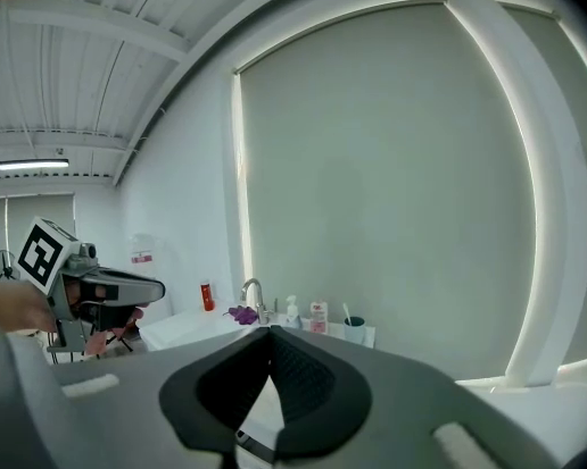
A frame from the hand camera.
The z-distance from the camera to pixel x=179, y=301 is 133.5 centimeters.
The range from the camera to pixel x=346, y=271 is 80.5 centimeters.
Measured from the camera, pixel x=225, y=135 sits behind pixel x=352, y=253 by 16.5 centimeters.
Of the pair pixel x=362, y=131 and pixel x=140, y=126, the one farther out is pixel x=140, y=126.
